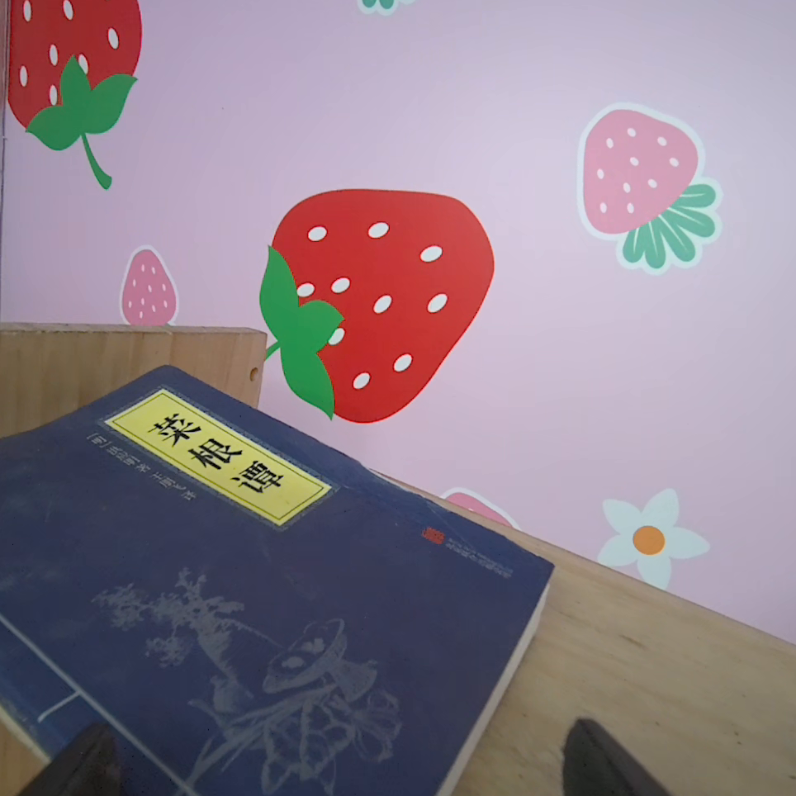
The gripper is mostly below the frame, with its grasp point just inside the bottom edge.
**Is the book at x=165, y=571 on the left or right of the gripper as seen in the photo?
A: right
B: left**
B

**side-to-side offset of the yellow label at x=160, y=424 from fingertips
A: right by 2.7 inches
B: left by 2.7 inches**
B

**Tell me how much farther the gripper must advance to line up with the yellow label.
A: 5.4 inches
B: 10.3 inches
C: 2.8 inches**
A

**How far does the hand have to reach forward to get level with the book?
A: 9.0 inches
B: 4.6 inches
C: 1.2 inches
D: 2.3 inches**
D

